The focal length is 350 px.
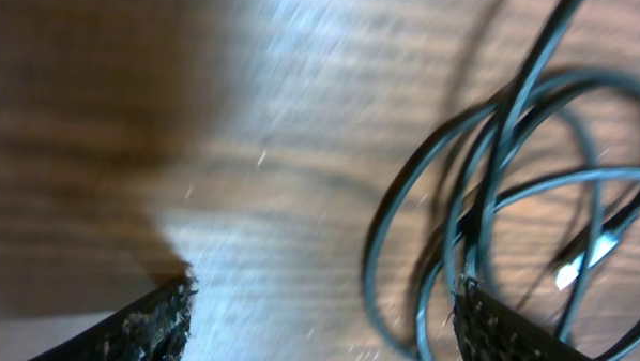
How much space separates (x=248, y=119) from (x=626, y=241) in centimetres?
19.0

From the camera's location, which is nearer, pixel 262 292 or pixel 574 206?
pixel 262 292

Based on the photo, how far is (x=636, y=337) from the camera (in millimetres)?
205

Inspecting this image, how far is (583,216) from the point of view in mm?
146

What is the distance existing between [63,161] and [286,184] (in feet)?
0.169

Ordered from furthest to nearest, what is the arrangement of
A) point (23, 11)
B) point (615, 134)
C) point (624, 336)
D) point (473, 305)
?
point (624, 336) > point (615, 134) > point (473, 305) > point (23, 11)

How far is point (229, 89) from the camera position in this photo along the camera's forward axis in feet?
0.272

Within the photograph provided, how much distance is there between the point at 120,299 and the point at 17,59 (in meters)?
0.061

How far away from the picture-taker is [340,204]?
0.105 meters

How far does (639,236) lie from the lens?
6.54 inches

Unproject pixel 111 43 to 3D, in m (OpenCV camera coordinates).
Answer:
(-0.043, -0.028, 0.072)

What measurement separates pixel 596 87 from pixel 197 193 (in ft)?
0.452

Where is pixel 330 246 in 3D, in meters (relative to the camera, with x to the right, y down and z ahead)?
(0.003, 0.021, 0.109)

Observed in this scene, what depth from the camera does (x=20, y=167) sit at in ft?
0.247

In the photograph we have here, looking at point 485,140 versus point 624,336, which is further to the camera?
point 624,336

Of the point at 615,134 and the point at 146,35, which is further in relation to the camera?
the point at 615,134

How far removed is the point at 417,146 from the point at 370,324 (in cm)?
6.8

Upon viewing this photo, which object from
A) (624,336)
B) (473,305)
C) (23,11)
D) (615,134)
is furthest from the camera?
(624,336)

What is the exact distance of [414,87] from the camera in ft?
0.322

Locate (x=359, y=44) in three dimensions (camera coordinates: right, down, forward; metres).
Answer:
(0.010, -0.035, 0.089)

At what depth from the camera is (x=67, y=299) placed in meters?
0.089

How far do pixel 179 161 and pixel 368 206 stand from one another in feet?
0.183

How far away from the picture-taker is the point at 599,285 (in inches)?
6.74
